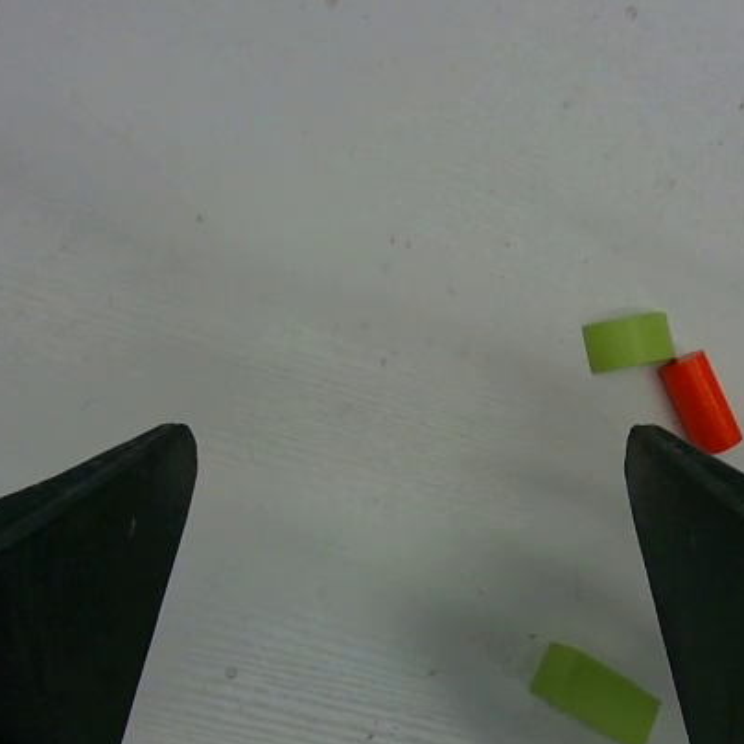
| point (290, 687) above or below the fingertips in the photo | below |
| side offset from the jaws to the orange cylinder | right 14.7 cm |
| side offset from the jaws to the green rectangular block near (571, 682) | right 6.4 cm |
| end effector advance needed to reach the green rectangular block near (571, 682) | 2.1 cm |
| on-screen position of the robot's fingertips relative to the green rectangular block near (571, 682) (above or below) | above |
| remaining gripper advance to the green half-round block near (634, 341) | 16.6 cm |
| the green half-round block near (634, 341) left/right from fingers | right 10.6 cm |
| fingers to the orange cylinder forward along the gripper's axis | 13.6 cm |
